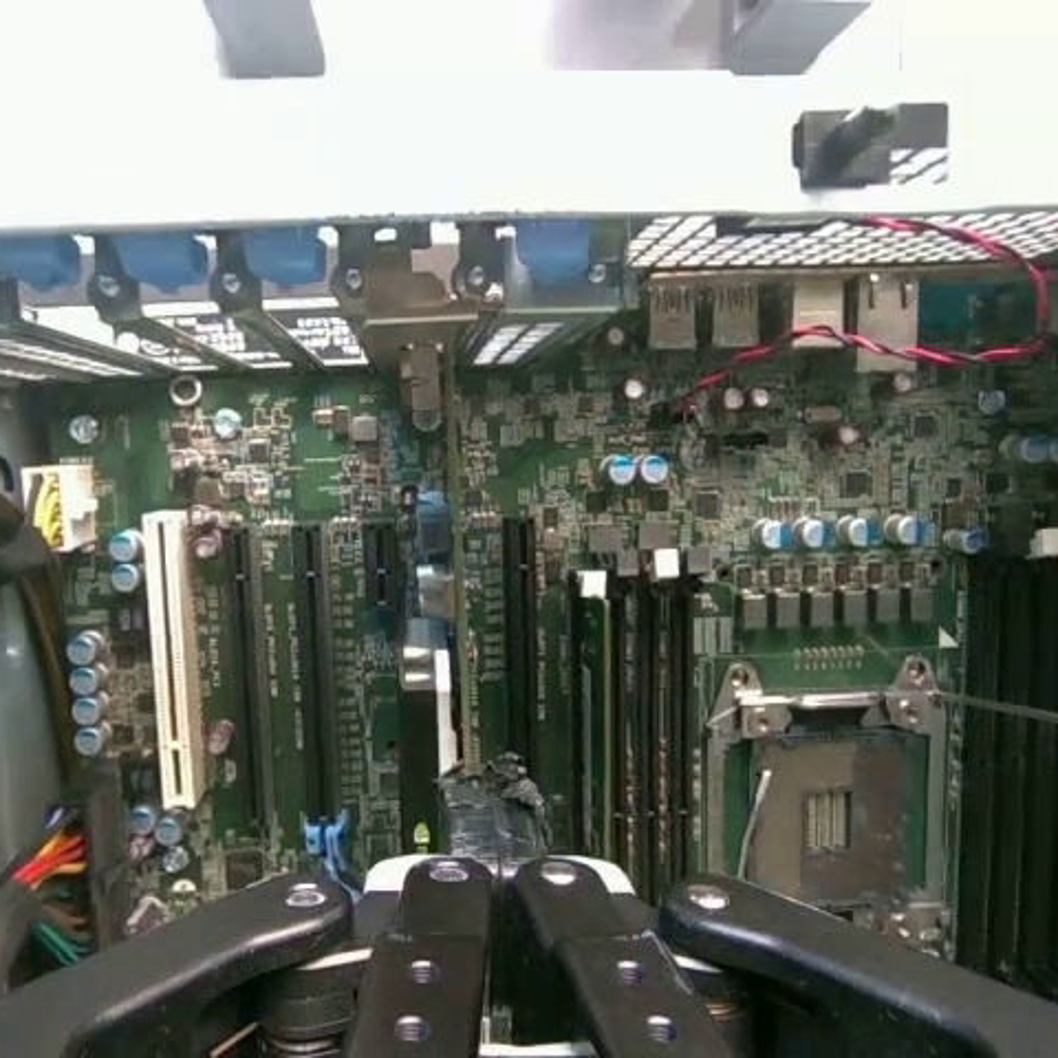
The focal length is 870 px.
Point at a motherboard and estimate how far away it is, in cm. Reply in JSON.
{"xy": [640, 583], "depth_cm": 25.6}
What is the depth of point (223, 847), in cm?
26.6
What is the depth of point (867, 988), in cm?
8.4
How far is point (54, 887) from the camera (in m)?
0.233
